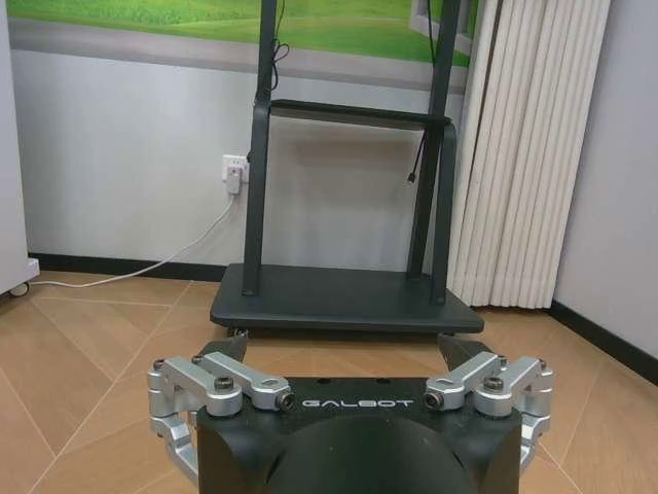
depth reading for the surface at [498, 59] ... 1162 millimeters.
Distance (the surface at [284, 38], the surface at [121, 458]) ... 1179 millimeters.
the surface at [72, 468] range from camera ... 587 millimeters.
